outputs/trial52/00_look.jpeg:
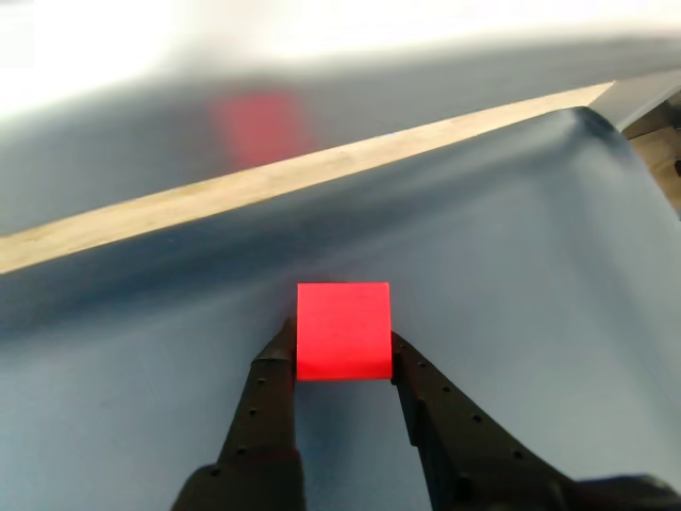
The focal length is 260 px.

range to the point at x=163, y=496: 0.119 metres.
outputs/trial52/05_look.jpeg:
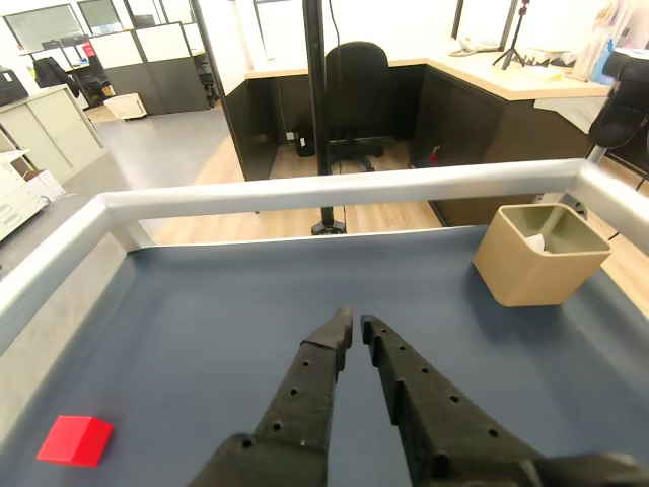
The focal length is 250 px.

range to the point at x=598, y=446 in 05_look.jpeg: 0.209 metres.
